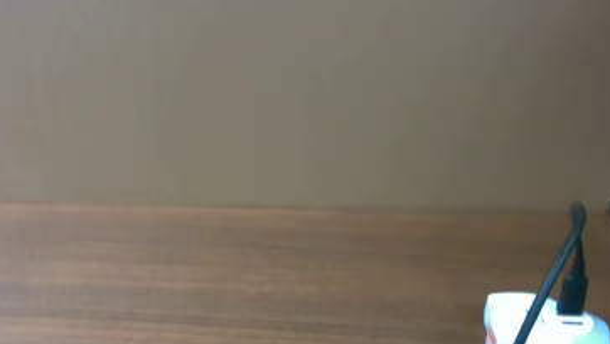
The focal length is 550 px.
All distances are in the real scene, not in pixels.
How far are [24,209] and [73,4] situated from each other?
9.81 inches

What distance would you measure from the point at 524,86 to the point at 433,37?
0.363ft

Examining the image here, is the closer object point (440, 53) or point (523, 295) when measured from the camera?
point (523, 295)

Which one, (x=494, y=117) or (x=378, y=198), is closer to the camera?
(x=494, y=117)

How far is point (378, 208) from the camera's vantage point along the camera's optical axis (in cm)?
64.7

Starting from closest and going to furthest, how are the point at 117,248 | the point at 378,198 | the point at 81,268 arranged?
the point at 81,268 → the point at 117,248 → the point at 378,198

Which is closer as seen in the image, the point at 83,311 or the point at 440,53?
the point at 83,311

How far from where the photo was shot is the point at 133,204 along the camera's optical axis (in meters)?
0.664

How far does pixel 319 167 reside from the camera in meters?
0.633

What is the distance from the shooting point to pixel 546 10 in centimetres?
56.2

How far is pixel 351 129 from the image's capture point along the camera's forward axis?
2.021ft

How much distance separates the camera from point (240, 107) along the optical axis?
2.014 ft

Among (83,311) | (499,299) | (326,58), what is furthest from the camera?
(326,58)

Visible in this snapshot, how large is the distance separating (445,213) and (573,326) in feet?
1.002

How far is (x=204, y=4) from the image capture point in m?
0.578

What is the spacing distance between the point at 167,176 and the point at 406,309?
0.336 meters

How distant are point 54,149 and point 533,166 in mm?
553

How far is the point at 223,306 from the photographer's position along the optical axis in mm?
455

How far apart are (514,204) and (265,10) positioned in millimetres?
354

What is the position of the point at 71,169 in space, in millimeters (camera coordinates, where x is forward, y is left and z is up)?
(652, 281, 3)

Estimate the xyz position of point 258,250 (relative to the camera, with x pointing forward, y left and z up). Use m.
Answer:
(0.552, 0.047, -0.080)

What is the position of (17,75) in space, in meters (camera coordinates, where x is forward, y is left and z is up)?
(0.616, 0.324, 0.109)

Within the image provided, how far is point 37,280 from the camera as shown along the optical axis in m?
0.495
